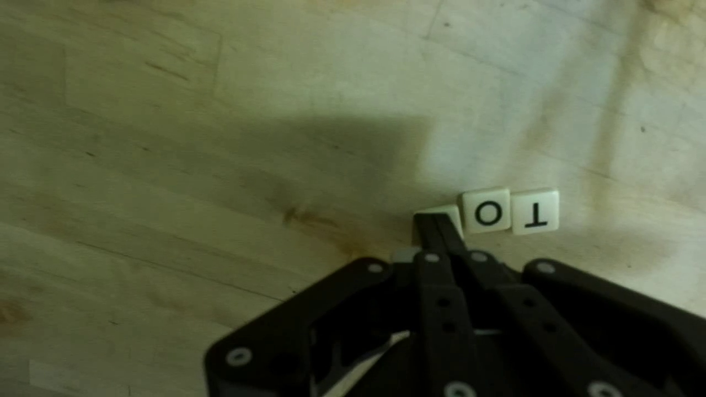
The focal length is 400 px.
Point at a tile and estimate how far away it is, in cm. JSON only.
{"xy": [535, 203], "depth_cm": 16.7}
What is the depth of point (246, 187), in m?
0.17
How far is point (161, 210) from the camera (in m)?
0.18
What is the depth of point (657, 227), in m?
0.17
